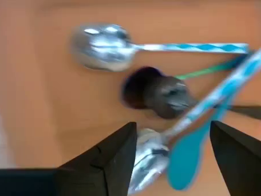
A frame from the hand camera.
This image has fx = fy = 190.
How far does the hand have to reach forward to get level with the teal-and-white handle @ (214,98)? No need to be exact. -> 0.08 metres
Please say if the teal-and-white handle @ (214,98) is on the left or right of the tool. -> Right
